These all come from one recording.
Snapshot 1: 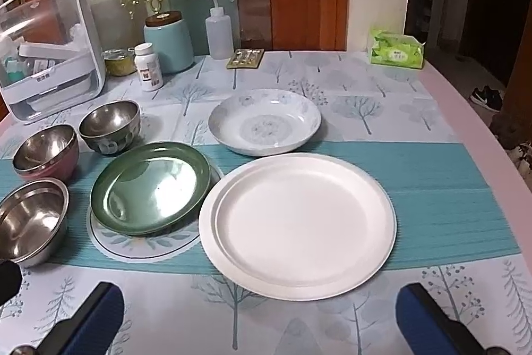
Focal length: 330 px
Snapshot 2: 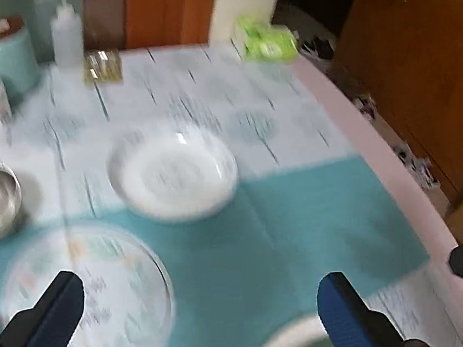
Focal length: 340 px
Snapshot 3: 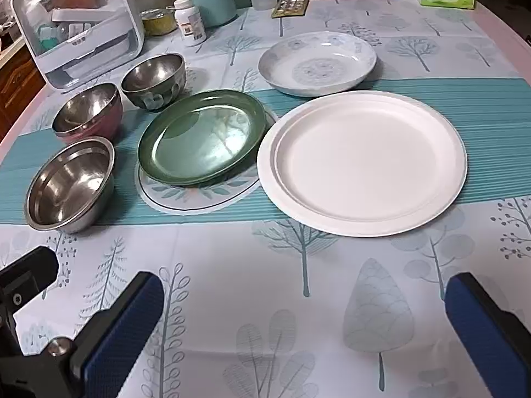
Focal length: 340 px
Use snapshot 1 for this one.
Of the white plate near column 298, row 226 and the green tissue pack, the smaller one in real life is the green tissue pack.
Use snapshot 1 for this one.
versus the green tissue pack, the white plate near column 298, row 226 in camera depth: closer
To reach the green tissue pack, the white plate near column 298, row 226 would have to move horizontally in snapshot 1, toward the right.
